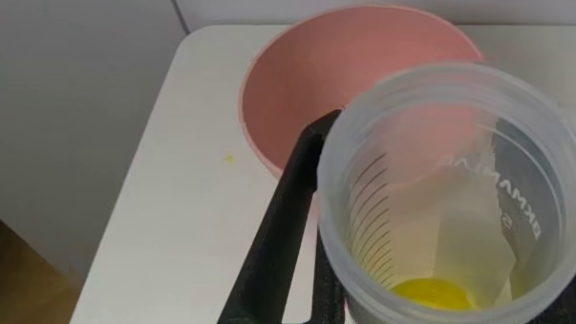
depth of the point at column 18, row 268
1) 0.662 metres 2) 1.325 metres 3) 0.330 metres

2) 1.325 metres

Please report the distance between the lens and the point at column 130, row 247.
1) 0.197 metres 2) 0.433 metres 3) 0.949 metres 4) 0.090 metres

2) 0.433 metres

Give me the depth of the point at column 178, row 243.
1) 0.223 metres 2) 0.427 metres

2) 0.427 metres

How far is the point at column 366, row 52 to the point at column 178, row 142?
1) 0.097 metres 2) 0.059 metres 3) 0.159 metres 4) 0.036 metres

3) 0.159 metres

